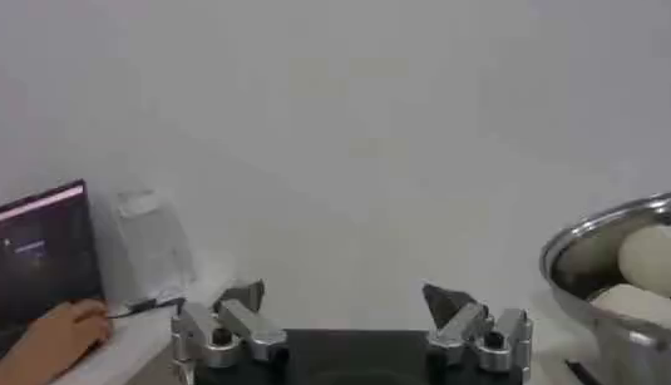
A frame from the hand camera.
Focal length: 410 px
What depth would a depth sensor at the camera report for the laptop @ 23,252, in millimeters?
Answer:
782
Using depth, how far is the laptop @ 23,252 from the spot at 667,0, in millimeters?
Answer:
1129
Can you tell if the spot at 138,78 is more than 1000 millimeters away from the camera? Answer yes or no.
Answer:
No
